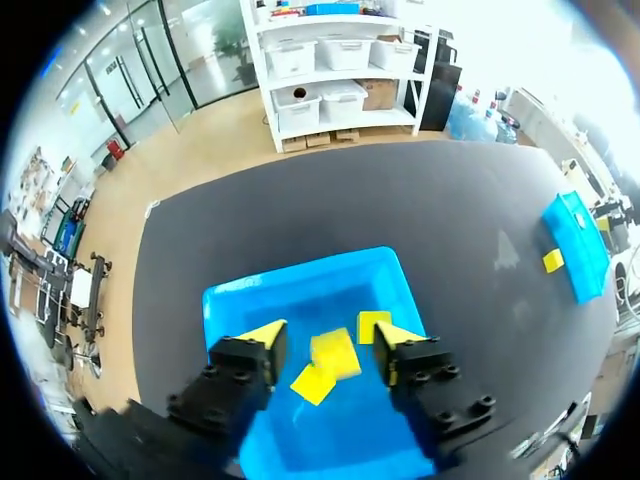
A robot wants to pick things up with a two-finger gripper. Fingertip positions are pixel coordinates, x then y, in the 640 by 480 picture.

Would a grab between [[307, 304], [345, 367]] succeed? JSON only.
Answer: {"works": false, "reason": "finger_hits_object"}

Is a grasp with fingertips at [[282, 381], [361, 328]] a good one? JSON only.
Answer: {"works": true}

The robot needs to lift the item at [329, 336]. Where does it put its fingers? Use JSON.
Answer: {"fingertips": [[289, 384], [358, 330]]}

